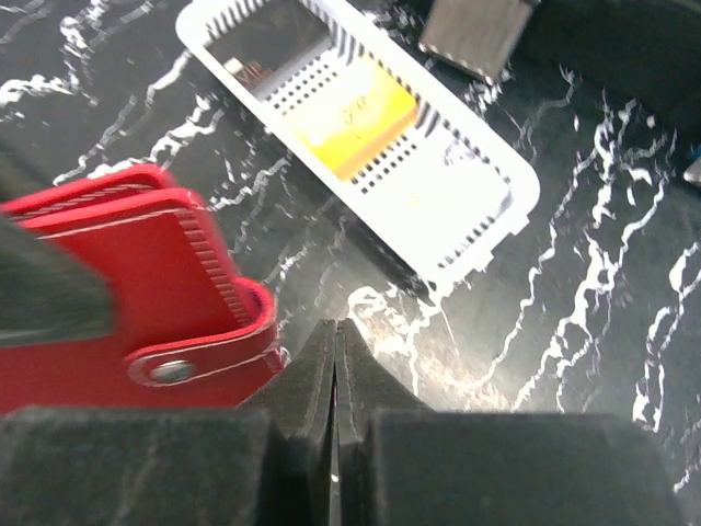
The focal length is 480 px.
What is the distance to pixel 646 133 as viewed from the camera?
37.3cm

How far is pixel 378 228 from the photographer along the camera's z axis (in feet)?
0.993

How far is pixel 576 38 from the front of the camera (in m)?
0.348

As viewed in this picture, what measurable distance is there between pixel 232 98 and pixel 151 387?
0.964 feet

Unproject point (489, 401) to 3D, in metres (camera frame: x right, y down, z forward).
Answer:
(0.092, 0.093, 0.317)

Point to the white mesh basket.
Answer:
[490, 219]

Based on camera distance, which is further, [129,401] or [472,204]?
[472,204]

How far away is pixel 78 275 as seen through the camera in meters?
0.093

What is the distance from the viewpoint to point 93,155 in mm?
354

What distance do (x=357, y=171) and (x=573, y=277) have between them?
17.2cm

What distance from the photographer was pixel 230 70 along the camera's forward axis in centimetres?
35.0

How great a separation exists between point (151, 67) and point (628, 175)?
0.380 meters

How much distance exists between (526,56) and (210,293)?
0.371 m

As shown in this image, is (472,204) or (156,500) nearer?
(156,500)

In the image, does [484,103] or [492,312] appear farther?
[484,103]

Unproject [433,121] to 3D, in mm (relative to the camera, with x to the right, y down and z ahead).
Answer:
(61, -105, 352)

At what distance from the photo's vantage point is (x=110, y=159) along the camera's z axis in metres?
0.353

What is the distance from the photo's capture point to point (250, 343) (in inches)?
4.79
